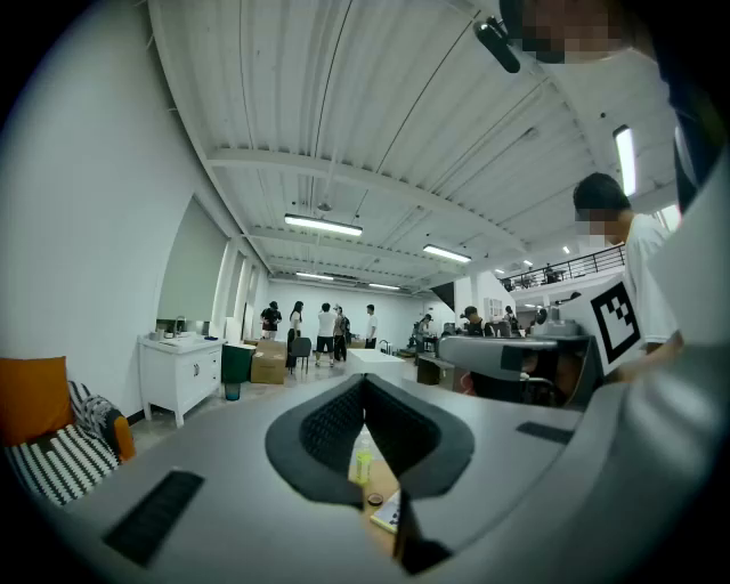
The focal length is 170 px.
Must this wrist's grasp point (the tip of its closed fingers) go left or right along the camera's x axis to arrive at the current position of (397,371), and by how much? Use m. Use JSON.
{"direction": "right", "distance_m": 0.593}

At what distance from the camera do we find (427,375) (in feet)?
7.98

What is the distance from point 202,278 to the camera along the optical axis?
2146 mm

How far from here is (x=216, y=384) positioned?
1.60 meters

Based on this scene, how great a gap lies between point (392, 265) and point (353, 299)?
161.1cm

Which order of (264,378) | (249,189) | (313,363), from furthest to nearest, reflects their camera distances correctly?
(313,363) → (264,378) → (249,189)

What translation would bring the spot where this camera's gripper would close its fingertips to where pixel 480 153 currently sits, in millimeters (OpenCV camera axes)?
(1258, -1529, 1219)

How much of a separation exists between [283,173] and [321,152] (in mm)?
631

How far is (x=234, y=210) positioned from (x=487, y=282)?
6.57m

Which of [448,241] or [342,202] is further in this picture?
[448,241]

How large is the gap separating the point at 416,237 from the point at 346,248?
4.956 ft

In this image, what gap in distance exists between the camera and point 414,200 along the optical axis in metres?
2.00

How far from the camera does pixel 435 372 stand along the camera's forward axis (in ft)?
8.01

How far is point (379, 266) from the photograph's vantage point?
5.06 m

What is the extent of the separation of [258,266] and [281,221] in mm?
2115

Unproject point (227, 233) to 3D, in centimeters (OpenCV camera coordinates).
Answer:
(-252.7, -107.2, 263.7)

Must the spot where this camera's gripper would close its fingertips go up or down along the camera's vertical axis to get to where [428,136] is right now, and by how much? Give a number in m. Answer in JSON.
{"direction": "up", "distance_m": 1.562}

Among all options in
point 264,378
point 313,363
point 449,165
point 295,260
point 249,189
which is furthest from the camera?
point 295,260

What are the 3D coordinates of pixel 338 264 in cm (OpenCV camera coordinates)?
(-73.8, -79.3, 507.5)

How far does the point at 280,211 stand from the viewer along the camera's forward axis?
263.0 centimetres

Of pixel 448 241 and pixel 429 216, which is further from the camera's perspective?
pixel 448 241

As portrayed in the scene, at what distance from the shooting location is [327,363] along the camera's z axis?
171.93 inches

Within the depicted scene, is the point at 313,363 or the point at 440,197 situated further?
the point at 313,363

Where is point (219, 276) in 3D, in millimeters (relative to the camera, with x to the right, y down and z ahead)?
(-2717, -263, 2701)

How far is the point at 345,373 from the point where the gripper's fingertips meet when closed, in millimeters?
4019

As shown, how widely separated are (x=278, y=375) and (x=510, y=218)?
15.810 feet

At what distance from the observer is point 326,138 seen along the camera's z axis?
1391 mm
